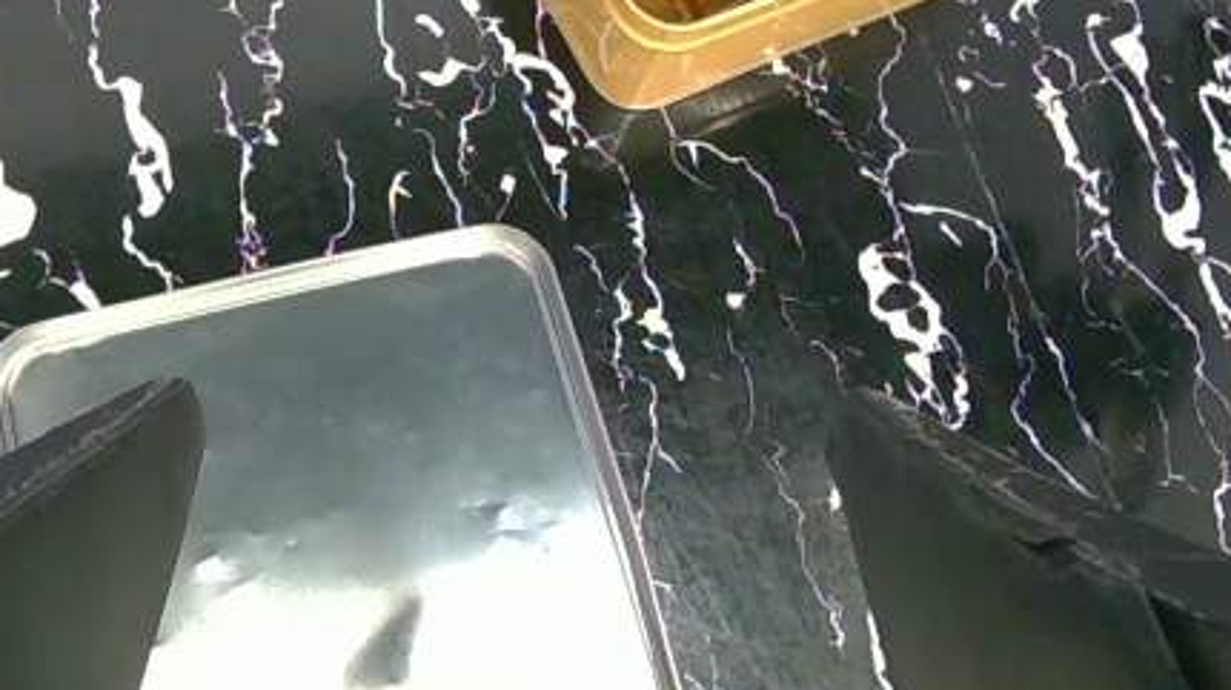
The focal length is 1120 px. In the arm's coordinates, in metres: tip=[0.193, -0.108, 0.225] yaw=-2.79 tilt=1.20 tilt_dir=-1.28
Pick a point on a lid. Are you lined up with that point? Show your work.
Lid: pixel (407, 668)
Where the gripper would land if lowered vertically: (422, 559)
Gap right in the picture ≈ -0.004 m
Gap up in the picture ≈ -0.033 m
Picture right, in the arm's axes = (cos(yaw), sin(yaw)) = (cos(-2.79), sin(-2.79)) = (-0.939, -0.344)
Picture up, in the arm's axes = (-sin(yaw), cos(yaw)) = (0.344, -0.939)
Move = gap right × picture right + gap up × picture up = -0.004 × (-0.939, -0.344) + (-0.033) × (0.344, -0.939) = (-0.008, 0.032) m
Target = tip + move = (0.193, -0.108) + (-0.008, 0.032) = (0.185, -0.076) m
Length of the move = √((-0.008)² + 0.032²) = 0.033 m
Lined up (within 0.02 m)? 0.033 ≥ 0.02, so no
